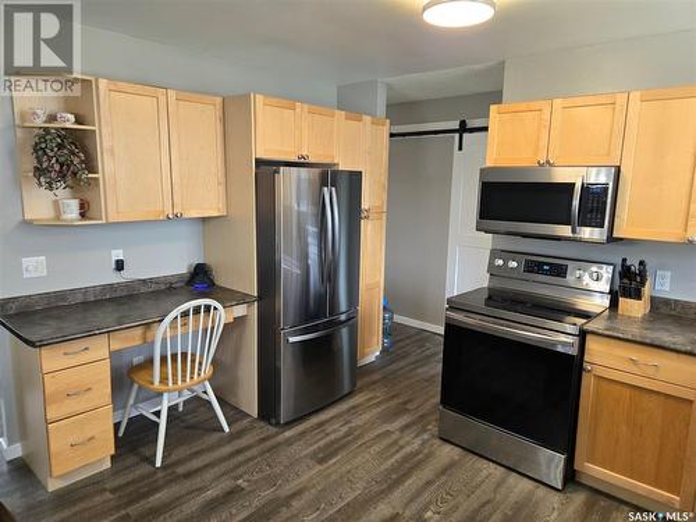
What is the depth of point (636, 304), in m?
2.539
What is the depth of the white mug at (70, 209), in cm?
252.5
